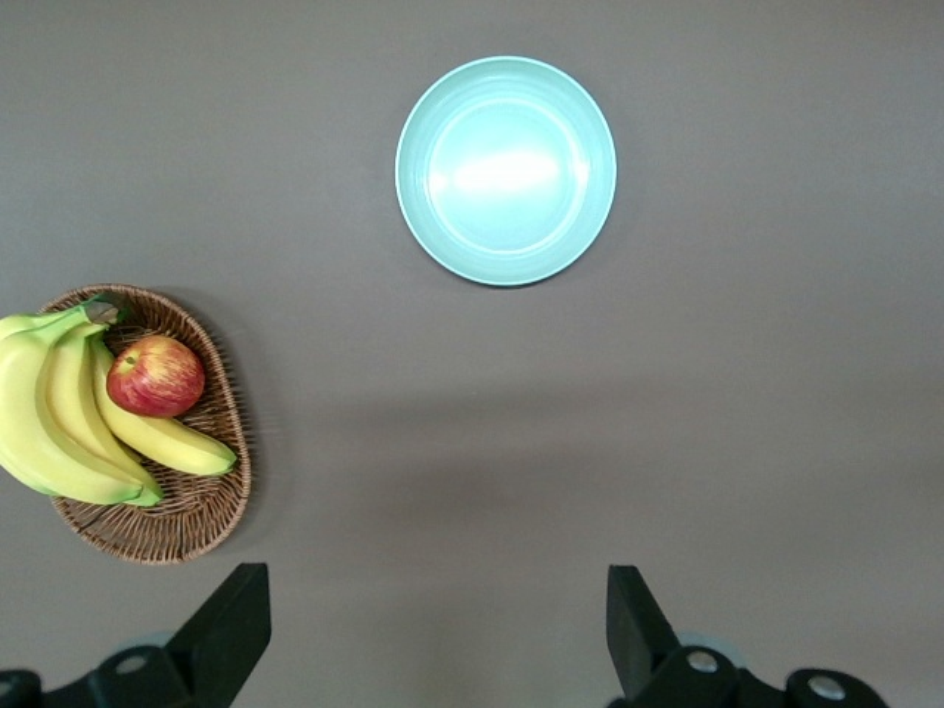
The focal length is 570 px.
> If a tag for the gripper must sit beside it facing the red apple located at (155, 376), should it go on the gripper's right or left side?
Left
> Moving the red apple located at (155, 376) the greatest distance sideways to touch a side border, which border, left or right, would it touch?
Right
